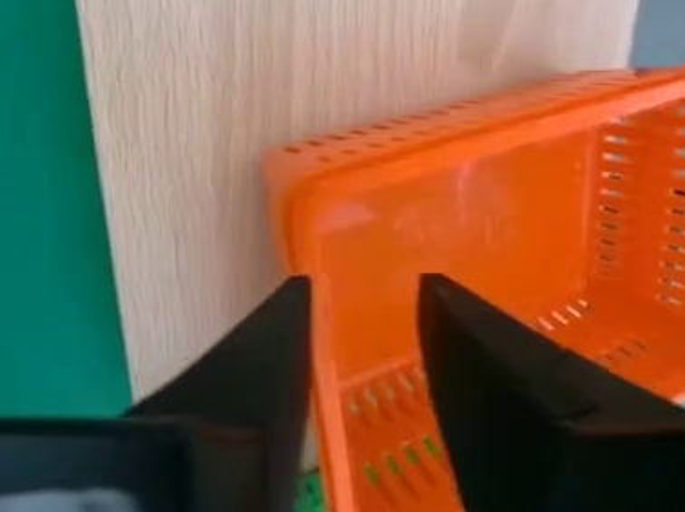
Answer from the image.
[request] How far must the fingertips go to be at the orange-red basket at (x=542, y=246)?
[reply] 142 millimeters.
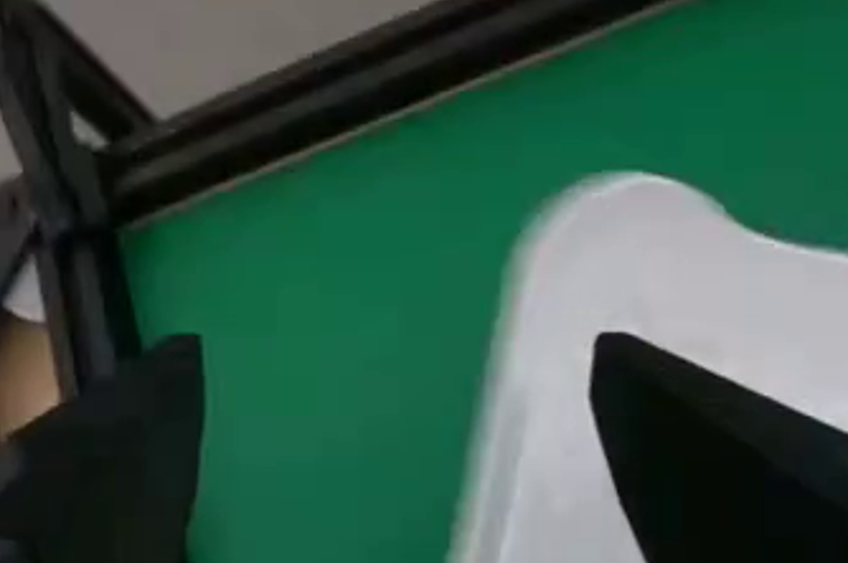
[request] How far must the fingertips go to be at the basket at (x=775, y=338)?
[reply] 137 millimeters.
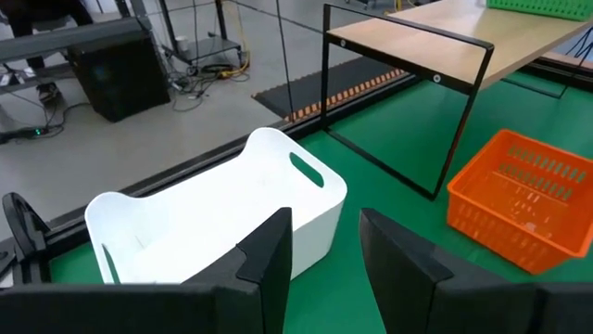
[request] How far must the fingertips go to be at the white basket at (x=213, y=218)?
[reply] 251 millimeters.
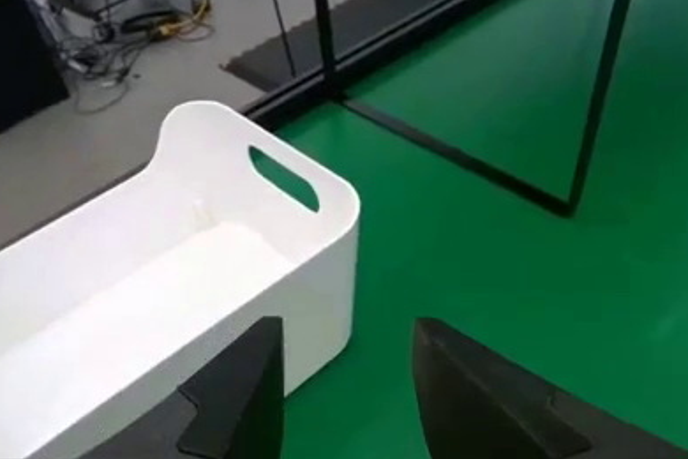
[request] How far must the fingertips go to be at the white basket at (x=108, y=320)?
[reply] 226 millimeters.
